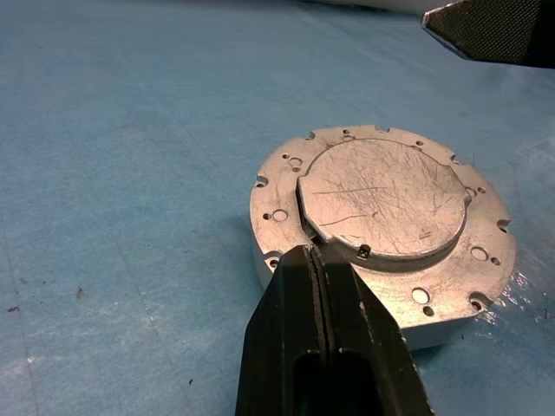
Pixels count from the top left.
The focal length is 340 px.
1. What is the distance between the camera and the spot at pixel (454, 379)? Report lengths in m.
I'd estimate 0.127 m.
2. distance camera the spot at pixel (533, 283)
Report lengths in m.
I'd estimate 0.175 m.
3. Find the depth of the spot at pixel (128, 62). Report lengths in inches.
10.4 in.
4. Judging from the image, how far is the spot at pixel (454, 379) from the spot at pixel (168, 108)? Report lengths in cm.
21.0 cm
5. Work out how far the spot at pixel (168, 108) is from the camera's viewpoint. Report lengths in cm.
Around 22.1 cm.
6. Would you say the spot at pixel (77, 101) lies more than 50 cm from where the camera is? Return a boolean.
False
